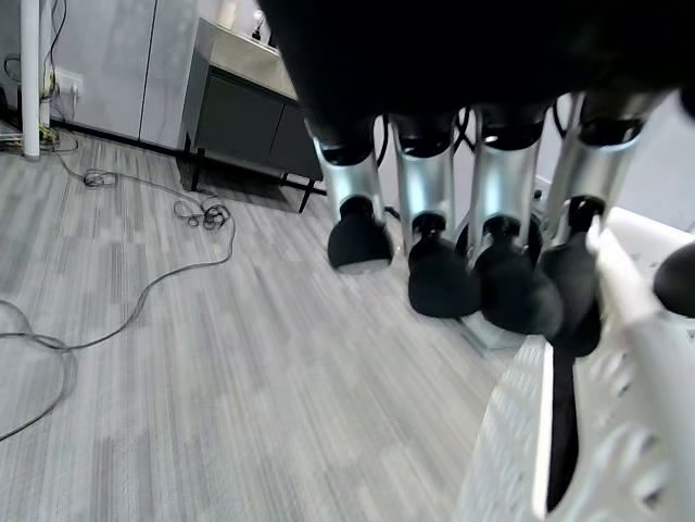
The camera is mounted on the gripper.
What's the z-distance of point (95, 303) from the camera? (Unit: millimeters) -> 941 mm
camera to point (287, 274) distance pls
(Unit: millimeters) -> 1556 mm
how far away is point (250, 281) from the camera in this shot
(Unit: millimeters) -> 1369 mm
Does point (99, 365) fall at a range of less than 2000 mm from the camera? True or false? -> true
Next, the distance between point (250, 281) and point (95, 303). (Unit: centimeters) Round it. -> 52 cm
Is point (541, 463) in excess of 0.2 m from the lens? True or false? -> false
